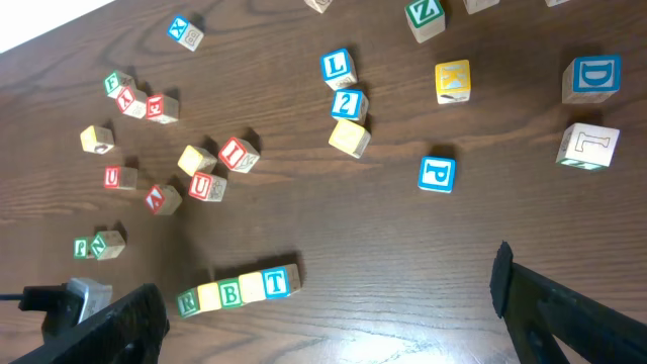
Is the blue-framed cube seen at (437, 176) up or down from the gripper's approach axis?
down
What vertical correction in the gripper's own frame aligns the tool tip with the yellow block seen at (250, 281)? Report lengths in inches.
down by 7.1
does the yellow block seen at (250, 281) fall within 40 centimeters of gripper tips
yep
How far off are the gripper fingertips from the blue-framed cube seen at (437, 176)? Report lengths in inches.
9.3
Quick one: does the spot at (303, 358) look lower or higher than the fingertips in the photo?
lower
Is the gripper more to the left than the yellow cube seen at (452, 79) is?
yep
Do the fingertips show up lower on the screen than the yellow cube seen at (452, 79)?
yep
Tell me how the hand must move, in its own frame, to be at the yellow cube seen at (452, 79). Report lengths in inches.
right by 4.8, then up by 1.2, then forward by 9.7
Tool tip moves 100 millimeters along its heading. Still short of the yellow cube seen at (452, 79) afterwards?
yep
